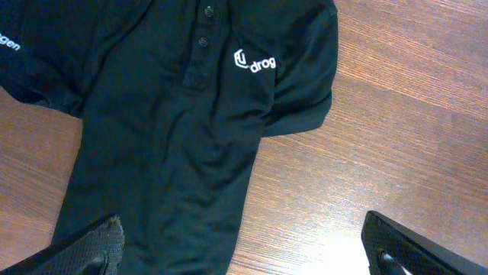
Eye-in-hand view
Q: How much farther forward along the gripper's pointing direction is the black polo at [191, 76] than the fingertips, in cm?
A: about 21.0 cm
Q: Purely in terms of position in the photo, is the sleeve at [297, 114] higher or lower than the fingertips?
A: higher
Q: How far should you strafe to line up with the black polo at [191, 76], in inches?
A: left: 2.4 in
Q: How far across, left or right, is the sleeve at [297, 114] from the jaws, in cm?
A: right: 6.3 cm
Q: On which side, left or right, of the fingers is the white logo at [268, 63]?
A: right
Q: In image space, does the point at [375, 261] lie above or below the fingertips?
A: below
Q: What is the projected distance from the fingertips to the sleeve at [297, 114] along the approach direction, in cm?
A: about 20.3 cm
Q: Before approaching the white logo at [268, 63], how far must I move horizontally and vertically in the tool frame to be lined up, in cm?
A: right: 2.8 cm, then up: 2.4 cm
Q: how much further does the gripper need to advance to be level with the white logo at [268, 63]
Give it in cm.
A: about 21.8 cm
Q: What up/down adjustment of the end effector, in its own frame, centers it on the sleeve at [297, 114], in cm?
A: down: 3.1 cm
